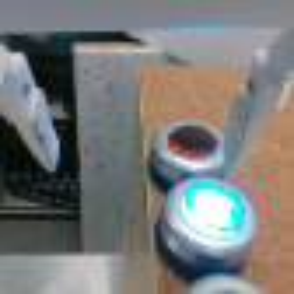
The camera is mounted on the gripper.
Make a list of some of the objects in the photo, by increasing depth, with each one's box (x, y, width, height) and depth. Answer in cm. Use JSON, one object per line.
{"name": "round silver push light", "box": [158, 178, 101, 95], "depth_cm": 24.1}
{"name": "round silver push light", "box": [150, 119, 74, 67], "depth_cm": 30.6}
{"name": "speckled gray board", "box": [74, 42, 98, 210], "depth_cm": 119.0}
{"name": "black keyboard", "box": [7, 119, 73, 91], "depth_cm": 194.4}

